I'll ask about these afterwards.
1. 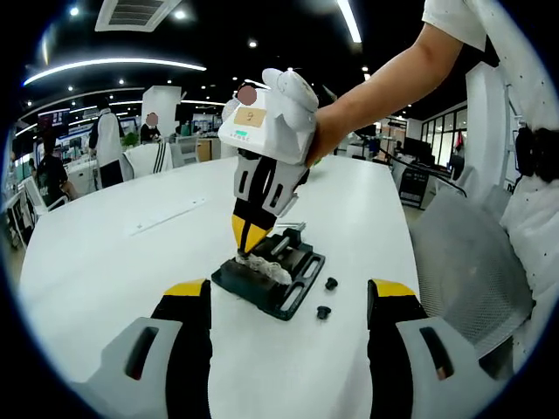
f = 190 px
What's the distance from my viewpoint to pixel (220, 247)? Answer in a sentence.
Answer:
I'd say 34.1 cm.
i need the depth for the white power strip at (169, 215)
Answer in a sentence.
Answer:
It's 44.2 cm away.
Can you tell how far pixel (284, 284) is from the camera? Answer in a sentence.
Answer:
I'd estimate 23.1 cm.
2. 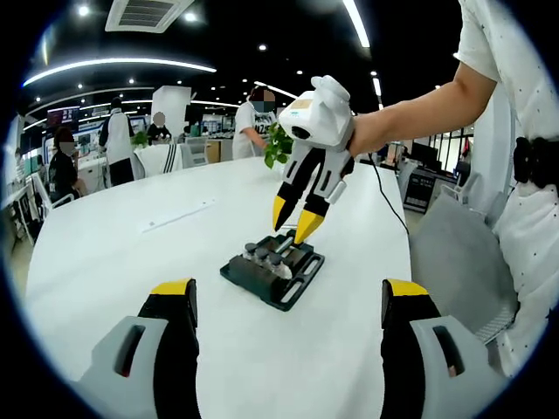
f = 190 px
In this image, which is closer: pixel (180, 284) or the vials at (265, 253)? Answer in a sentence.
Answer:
That would be pixel (180, 284).
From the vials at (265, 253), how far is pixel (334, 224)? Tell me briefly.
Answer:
Roughly 29.8 cm in a straight line.
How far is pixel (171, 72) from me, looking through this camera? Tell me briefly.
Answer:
About 357.1 cm from the camera.
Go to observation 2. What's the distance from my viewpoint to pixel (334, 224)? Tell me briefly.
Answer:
50.8 cm from the camera.
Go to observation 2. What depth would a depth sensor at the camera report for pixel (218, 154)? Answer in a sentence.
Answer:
I'd say 493.7 cm.
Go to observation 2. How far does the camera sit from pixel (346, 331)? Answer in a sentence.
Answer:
It's 19.7 cm away.
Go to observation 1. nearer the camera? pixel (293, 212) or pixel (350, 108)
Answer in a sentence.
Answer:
Pretty sure it's pixel (350, 108).
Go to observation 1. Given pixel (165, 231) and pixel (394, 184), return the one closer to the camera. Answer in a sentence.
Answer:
Pixel (165, 231) is in front.
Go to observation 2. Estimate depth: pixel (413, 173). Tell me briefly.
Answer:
Maybe 255.3 cm.
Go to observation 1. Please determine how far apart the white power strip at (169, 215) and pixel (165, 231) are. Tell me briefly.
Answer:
Looks like 9.5 cm.
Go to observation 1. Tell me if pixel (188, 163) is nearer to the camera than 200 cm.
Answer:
no
